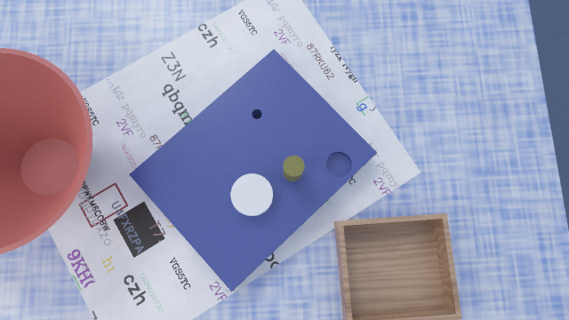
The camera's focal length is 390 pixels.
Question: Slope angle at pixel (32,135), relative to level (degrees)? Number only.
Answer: 60

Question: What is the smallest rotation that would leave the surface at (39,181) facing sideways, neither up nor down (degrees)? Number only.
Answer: 90

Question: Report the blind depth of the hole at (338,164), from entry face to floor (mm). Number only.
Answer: 8

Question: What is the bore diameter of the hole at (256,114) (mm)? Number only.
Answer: 11

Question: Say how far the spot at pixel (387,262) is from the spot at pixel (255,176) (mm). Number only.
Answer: 164

